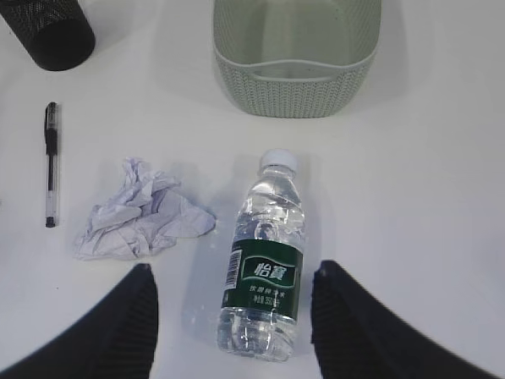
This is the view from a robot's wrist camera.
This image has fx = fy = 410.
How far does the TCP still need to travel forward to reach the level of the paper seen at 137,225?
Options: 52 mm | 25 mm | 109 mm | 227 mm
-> 227 mm
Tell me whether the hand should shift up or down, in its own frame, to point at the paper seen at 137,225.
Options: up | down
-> down
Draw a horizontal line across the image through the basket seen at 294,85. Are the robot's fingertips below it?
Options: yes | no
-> yes
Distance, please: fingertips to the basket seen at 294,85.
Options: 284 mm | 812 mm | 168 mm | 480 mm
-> 284 mm
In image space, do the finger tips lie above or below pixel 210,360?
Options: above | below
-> above
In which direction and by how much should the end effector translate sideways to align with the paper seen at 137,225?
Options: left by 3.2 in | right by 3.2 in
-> left by 3.2 in
